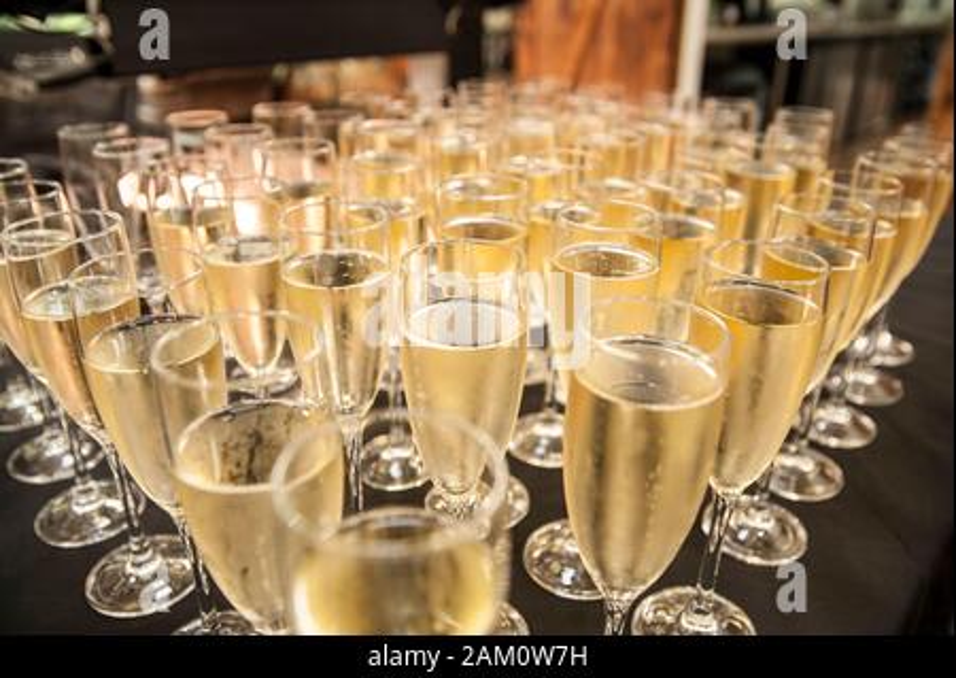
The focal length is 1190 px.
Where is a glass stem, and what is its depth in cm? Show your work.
Location: (710, 566)
Edges: (697, 632), (725, 494)
Apparent size = √((725 - 697)² + (632 - 494)²) = 141 px
Physical size ≈ 5.7 cm
Distance = focal length · physical size / apparent size = 1190 · 5.7 / 141 = 48.1 cm
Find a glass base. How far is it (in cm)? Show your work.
Location: (687, 619)
Edges: (634, 613), (753, 623)
Apparent size = √((753 - 634)² + (623 - 613)²) = 119 px
Physical size ≈ 4.9 cm
Distance = focal length · physical size / apparent size = 1190 · 4.9 / 119 = 49.0 cm
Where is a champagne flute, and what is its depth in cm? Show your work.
Location: (574, 290)
Edges: (553, 591), (608, 200)
Apparent size = √((608 - 553)² + (591 - 200)²) = 395 px
Physical size ≈ 16.9 cm
Distance = focal length · physical size / apparent size = 1190 · 16.9 / 395 = 50.9 cm
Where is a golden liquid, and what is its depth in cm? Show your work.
Location: (638, 458)
Edges: (617, 589), (657, 341)
Apparent size = √((657 - 617)² + (589 - 341)²) = 251 px
Physical size ≈ 8.4 cm
Distance = focal length · physical size / apparent size = 1190 · 8.4 / 251 = 39.8 cm
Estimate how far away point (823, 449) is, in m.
0.594
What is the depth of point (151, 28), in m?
0.656
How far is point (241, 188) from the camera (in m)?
0.571
